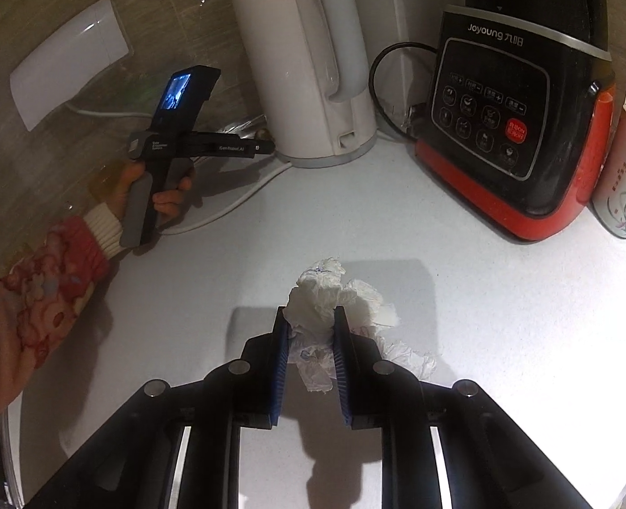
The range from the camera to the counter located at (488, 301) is 18.4 cm.
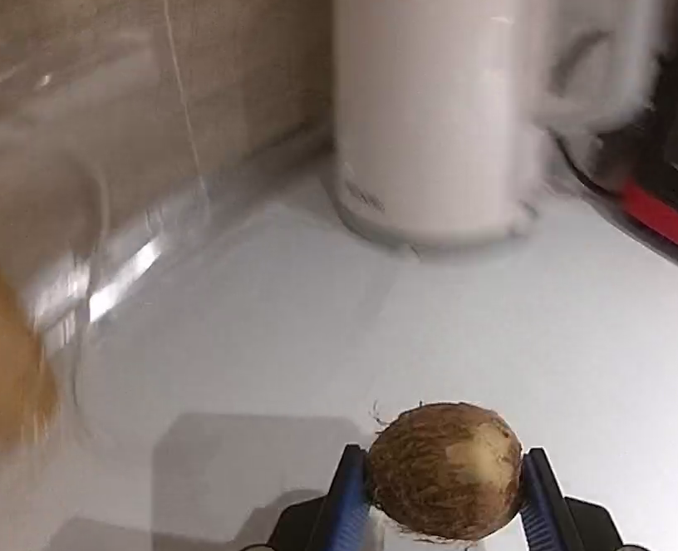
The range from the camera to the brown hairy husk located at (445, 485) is 9.0 cm.
